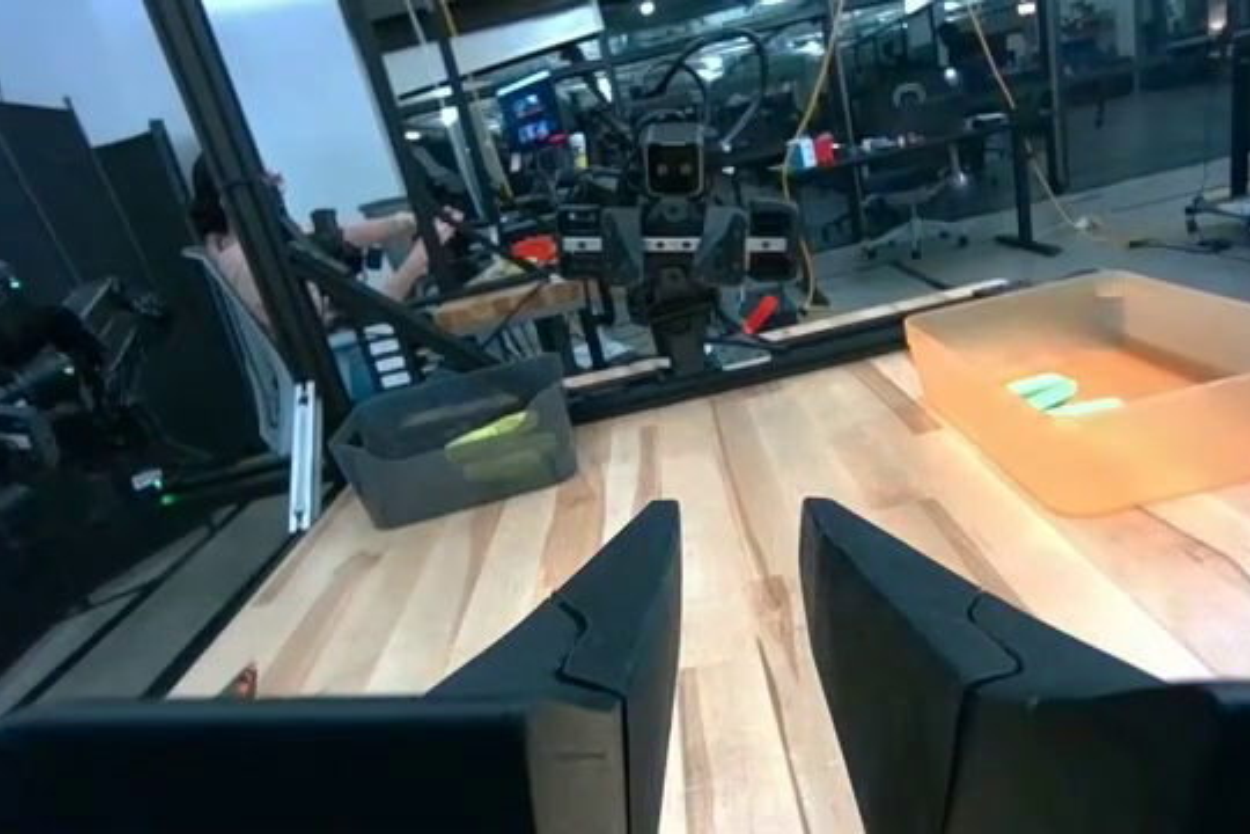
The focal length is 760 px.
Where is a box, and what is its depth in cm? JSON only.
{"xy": [420, 476], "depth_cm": 60.9}
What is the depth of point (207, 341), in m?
3.38
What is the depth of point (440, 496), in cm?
62.0
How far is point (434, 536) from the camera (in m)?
0.60
